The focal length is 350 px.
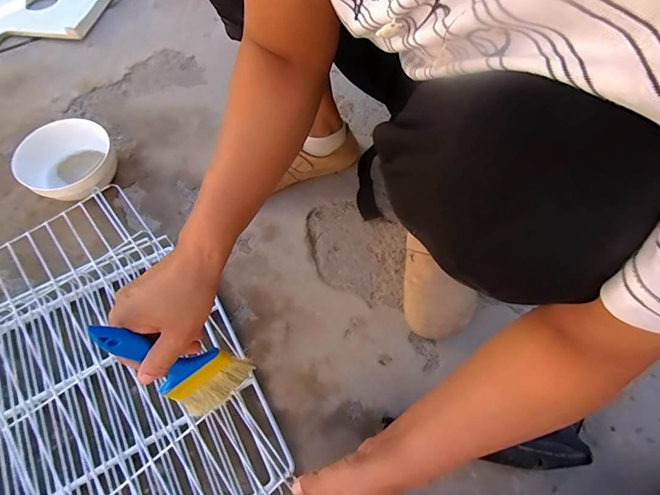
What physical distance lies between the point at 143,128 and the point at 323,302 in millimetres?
497

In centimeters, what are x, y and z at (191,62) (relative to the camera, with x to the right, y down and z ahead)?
(-31.1, -41.4, 77.9)

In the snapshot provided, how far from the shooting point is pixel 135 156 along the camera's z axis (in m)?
0.64

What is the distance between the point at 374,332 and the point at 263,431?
7.64 inches

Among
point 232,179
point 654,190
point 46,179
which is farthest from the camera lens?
point 46,179

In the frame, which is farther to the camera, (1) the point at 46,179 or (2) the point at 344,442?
(1) the point at 46,179

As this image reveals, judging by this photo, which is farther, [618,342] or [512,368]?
[512,368]

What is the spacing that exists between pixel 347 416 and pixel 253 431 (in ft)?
0.39

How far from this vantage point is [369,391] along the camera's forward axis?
46.7 centimetres

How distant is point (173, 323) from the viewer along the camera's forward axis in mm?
291

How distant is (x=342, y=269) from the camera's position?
547mm

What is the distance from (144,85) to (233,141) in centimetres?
57.0

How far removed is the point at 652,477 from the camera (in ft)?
1.41

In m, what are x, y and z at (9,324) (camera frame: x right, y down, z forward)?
(-0.438, 0.105, 0.475)

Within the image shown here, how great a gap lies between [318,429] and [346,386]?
0.207 ft

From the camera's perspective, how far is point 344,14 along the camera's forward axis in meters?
0.24

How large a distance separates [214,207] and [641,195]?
0.919 feet

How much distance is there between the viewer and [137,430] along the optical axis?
0.43m

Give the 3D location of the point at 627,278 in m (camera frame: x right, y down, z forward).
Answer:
(0.130, 0.013, 0.152)

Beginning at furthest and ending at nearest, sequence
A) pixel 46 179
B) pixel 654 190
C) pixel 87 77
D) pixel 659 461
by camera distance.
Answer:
pixel 87 77 → pixel 46 179 → pixel 659 461 → pixel 654 190

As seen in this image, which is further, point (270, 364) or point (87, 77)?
point (87, 77)

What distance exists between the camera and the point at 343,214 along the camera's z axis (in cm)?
59.0

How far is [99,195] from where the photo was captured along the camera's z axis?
0.54 m
